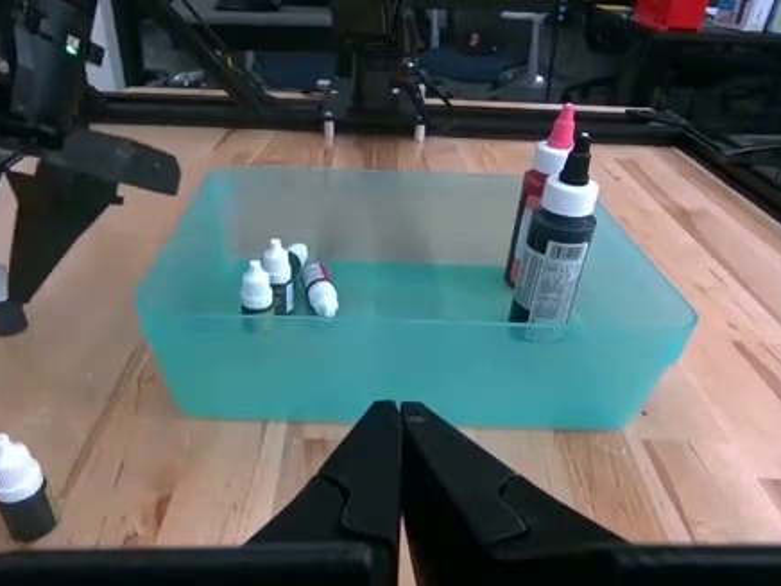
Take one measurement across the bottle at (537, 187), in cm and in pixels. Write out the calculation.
Actual size ≈ 11.1 cm
Edge pixels: (505, 265), (571, 105)
Size in the image = √((571 - 505)² + (265 - 105)²) = 173 px
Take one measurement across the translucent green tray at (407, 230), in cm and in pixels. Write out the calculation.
Actual size ≈ 24.9 cm
Edge pixels: (138, 290), (688, 305)
Size in the image = √((688 - 138)² + (305 - 290)²) = 550 px
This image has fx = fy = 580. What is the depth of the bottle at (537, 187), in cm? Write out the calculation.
Distance from the camera = focal length · actual size / size in the image = 580 · 11.1 / 173 = 37.2 cm
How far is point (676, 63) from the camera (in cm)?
263.9
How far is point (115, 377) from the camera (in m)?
0.317
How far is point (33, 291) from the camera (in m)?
0.314
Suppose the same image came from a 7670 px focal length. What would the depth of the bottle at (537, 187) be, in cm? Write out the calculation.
Distance from the camera = focal length · actual size / size in the image = 7670 · 11.1 / 173 = 492.1 cm
